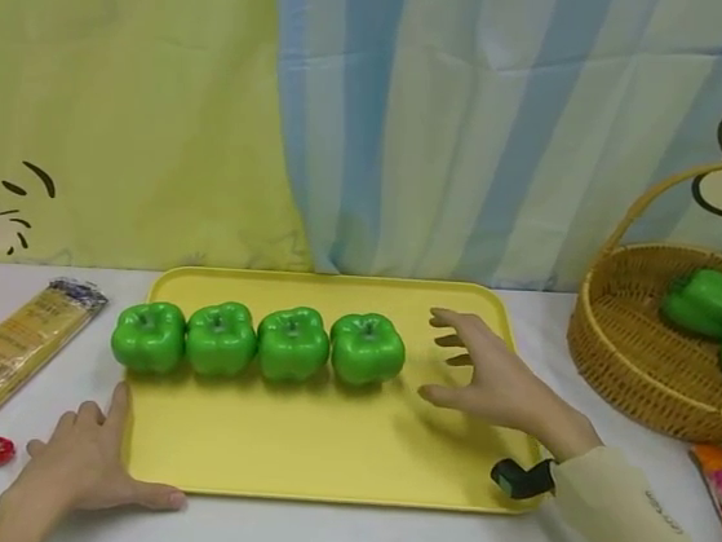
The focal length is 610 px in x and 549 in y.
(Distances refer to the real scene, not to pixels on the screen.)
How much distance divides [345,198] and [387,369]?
20.1 cm

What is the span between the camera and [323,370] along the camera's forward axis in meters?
0.648

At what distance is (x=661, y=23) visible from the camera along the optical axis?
579 mm

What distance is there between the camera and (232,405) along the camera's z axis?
62.0 cm

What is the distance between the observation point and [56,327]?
2.095 feet

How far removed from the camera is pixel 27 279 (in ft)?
2.458

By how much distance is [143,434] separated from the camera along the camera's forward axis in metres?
0.579

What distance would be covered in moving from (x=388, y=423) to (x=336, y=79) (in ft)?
1.245

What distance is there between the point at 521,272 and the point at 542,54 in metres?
0.307

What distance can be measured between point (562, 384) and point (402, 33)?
0.439 metres

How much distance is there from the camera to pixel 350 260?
742 millimetres

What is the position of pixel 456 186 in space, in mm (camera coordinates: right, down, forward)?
(100, -101, 668)

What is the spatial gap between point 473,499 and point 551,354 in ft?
0.726

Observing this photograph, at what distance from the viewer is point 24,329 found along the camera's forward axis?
2.046ft

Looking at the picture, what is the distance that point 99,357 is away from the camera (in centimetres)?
64.0

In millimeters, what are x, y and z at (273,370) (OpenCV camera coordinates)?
(-87, 111, 598)

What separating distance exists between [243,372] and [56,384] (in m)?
0.198

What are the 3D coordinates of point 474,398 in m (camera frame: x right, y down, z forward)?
(0.098, 0.125, 0.548)
